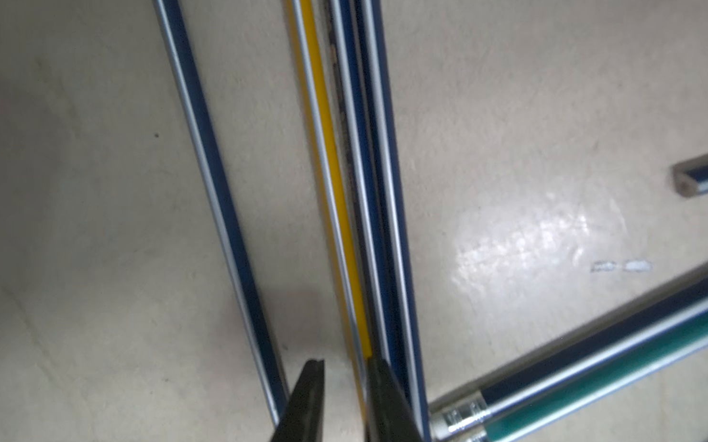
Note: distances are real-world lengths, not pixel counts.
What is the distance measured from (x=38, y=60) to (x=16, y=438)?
13.4 centimetres

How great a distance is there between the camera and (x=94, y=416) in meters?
0.123

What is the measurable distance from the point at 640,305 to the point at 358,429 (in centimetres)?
9.5

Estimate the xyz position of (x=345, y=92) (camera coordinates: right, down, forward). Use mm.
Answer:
(-3, -33, 85)

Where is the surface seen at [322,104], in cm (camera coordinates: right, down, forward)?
(-0.9, -3.1, 8.7)

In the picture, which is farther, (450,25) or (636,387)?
(636,387)

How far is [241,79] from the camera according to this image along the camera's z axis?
0.285 ft

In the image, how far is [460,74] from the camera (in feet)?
0.271

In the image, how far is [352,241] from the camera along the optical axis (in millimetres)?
98

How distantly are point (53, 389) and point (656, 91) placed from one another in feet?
0.693

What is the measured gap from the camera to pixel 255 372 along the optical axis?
112 millimetres

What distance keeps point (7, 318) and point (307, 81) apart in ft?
0.431

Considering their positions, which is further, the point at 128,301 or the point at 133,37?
the point at 128,301

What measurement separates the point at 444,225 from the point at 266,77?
0.064 metres

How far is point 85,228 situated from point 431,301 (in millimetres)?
112

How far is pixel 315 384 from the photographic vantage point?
84 millimetres

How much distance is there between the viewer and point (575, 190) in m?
0.089

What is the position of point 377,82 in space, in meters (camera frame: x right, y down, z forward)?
(0.006, -0.035, 0.083)

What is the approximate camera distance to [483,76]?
0.082 metres

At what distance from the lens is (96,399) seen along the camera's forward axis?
12.1cm

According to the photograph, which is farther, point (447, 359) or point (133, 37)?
point (447, 359)
